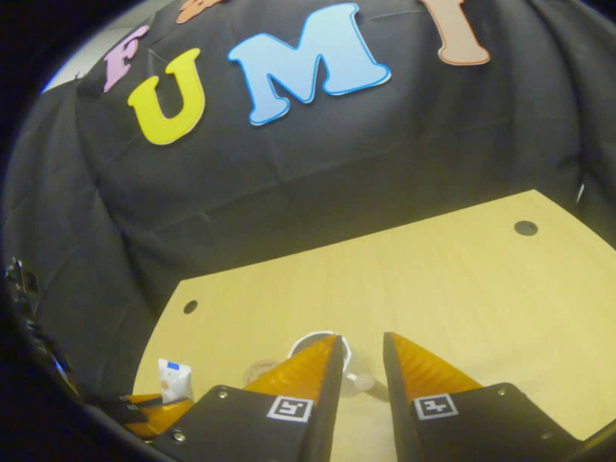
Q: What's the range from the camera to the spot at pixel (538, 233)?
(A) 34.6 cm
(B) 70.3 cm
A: A
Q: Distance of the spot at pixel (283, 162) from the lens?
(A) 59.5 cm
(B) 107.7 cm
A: A
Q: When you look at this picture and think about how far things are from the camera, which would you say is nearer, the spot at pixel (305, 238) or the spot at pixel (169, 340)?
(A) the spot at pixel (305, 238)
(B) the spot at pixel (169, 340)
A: B
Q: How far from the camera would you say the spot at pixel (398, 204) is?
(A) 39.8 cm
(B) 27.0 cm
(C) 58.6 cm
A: C
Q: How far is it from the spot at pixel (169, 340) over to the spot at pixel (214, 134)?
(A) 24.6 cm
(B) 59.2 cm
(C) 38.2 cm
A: B
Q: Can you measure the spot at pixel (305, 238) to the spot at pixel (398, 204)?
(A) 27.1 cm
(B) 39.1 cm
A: A
